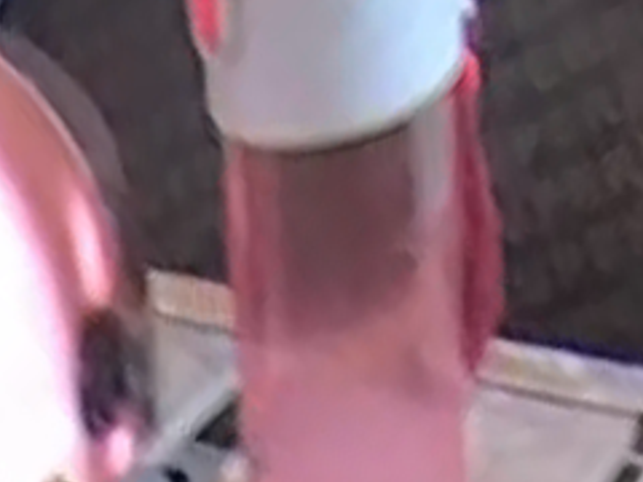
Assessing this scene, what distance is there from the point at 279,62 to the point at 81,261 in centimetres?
10.0

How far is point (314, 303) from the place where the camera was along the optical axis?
600 mm

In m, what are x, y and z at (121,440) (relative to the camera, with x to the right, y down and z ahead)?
(-0.061, 0.062, 0.636)

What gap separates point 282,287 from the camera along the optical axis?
599 mm

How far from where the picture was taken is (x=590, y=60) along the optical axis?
141.0cm

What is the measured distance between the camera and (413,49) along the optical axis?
1.850ft

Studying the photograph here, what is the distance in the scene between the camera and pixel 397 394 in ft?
2.013

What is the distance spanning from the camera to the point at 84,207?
62.1cm

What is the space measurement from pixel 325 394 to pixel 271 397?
16 millimetres

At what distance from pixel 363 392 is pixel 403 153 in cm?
8.6

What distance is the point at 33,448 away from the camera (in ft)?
1.899

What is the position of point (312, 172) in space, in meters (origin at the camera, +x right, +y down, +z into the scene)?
(-0.003, -0.020, 0.578)

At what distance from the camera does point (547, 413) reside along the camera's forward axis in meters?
0.736

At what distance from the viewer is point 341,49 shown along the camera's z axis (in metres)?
0.552

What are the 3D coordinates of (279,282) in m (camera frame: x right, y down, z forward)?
(-0.012, 0.012, 0.598)
